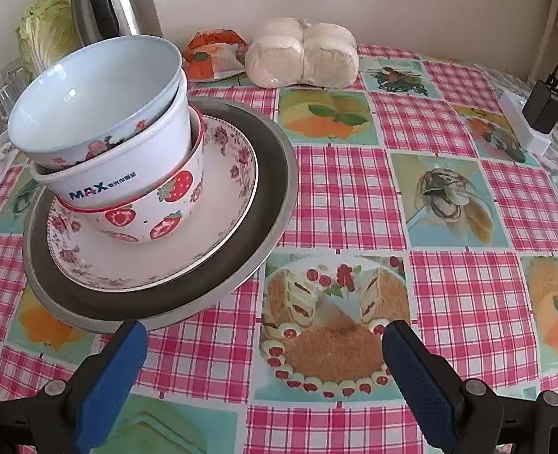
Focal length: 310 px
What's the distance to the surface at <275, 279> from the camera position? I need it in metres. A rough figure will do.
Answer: I'd estimate 0.24 m.
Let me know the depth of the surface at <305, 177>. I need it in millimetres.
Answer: The depth is 294 mm.
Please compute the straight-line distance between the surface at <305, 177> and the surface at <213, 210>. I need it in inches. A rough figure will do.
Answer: 4 in or so.
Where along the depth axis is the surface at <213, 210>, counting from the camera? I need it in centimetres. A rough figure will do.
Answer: Looks like 23 cm.
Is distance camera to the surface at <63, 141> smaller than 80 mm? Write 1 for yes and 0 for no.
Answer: 0
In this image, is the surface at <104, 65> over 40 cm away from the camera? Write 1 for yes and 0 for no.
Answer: 0
